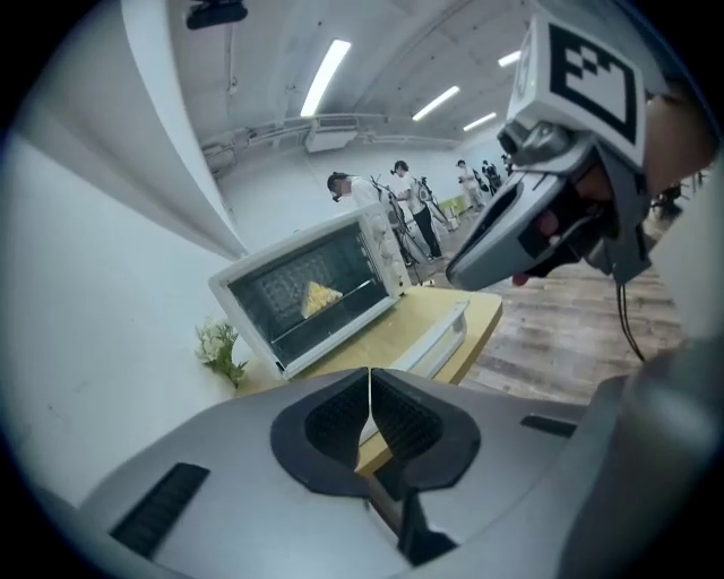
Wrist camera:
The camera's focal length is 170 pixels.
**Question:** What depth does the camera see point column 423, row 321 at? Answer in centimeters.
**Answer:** Approx. 35.9 centimeters.

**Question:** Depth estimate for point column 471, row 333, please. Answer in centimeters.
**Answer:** Approx. 26.7 centimeters.

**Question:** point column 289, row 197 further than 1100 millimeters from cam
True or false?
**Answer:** True.

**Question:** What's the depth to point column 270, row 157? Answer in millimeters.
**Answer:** Approx. 2580 millimeters.

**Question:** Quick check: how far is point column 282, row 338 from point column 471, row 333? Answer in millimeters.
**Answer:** Approx. 385 millimeters.

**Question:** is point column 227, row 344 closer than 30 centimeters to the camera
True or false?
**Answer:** False.

